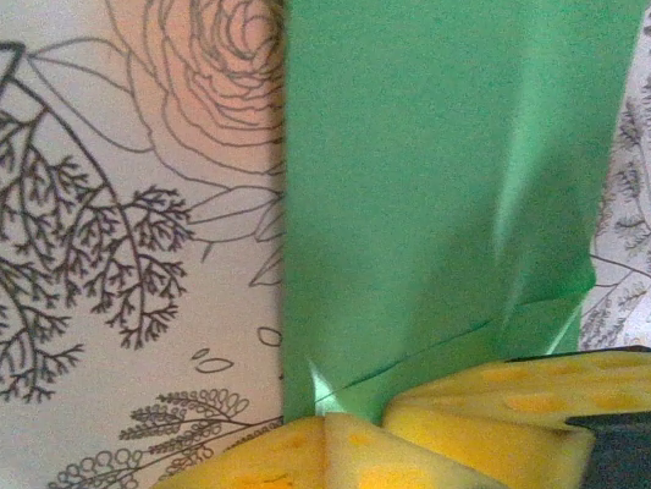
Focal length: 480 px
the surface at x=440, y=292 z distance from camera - 0.100 meters
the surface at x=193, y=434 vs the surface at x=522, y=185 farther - the surface at x=522, y=185
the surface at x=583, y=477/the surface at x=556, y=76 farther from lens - the surface at x=556, y=76
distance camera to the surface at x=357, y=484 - 0.066 meters
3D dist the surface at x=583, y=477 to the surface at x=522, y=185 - 0.060 meters
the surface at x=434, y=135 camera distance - 0.087 meters
